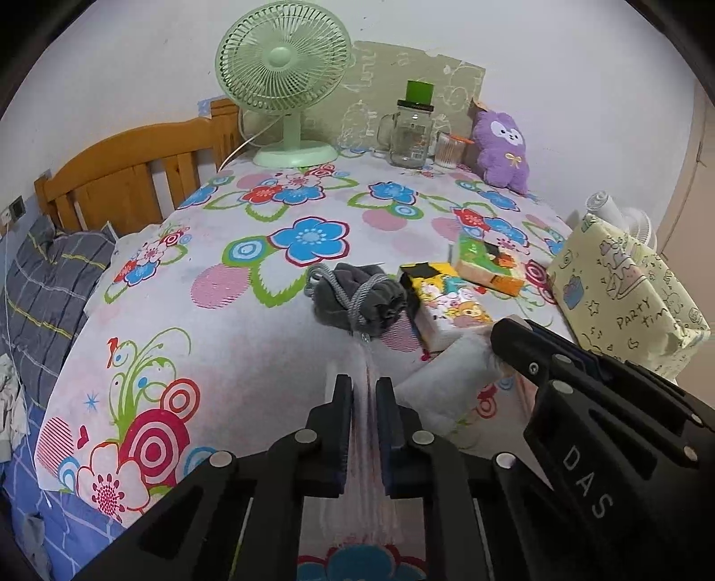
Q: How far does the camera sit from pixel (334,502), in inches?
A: Pixel (334,502) sits about 4.2 in away.
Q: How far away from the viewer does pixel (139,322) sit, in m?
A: Maybe 0.178 m.
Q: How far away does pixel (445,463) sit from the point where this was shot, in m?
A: That's 0.061 m.
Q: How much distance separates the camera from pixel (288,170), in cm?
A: About 43.2 cm from the camera.
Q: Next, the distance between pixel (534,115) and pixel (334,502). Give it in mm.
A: About 875 mm.
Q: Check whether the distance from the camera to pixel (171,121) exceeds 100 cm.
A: nope
